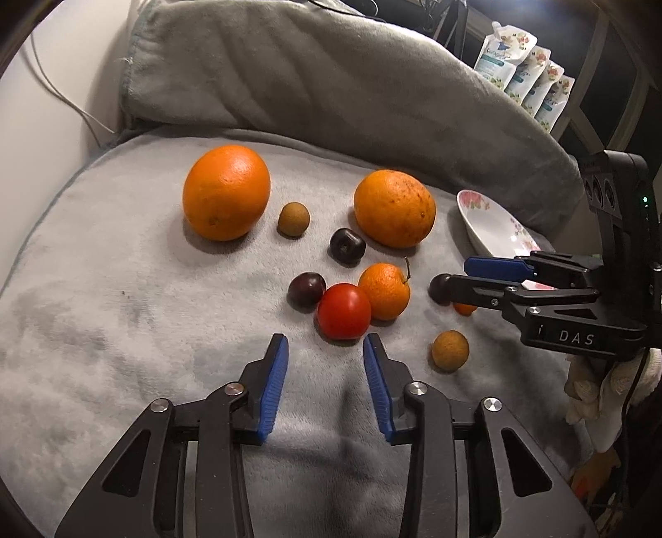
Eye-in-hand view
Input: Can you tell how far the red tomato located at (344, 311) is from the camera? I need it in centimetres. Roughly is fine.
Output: 14 centimetres
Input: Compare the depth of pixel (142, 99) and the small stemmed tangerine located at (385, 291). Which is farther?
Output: Pixel (142, 99)
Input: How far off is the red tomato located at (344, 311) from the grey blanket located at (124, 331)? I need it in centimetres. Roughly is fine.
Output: 13 centimetres
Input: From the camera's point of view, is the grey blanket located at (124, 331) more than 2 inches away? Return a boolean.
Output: True
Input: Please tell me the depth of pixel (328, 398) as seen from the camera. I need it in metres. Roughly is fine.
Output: 0.12 metres
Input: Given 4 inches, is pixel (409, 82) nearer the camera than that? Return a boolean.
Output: False
